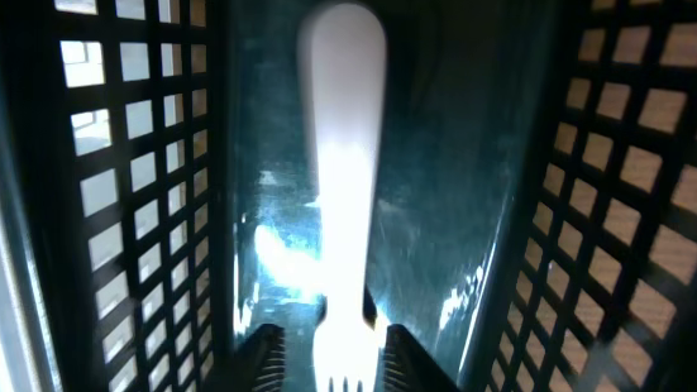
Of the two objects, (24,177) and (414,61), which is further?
(414,61)

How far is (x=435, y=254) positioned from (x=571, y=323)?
52 millimetres

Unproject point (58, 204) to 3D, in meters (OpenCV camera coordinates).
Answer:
(-0.049, 0.001, 0.067)

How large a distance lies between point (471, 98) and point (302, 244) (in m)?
0.075

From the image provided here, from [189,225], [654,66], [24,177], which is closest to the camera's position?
[24,177]

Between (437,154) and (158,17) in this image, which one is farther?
(437,154)

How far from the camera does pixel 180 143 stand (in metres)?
0.108

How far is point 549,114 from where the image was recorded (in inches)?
4.95

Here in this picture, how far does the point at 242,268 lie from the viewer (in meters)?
0.155

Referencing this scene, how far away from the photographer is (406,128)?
0.135m

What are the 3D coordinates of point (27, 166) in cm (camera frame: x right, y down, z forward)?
(-4.9, -0.5, 6.1)

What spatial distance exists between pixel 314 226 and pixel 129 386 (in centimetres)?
7.4

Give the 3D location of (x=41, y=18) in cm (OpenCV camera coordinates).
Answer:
(-4.7, -2.7, 6.0)

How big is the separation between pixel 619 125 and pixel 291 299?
0.387 feet

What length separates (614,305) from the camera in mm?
91

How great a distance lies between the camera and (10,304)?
64 mm

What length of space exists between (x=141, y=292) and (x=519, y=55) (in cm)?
12.5

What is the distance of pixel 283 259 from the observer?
0.152 m

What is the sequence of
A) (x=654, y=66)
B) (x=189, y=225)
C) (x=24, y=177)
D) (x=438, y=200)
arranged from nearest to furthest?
(x=24, y=177) → (x=654, y=66) → (x=189, y=225) → (x=438, y=200)

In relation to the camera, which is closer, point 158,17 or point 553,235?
point 158,17

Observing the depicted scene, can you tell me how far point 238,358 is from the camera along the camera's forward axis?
3.04 inches

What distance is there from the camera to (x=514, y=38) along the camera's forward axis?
0.125 meters

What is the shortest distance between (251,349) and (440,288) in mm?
91
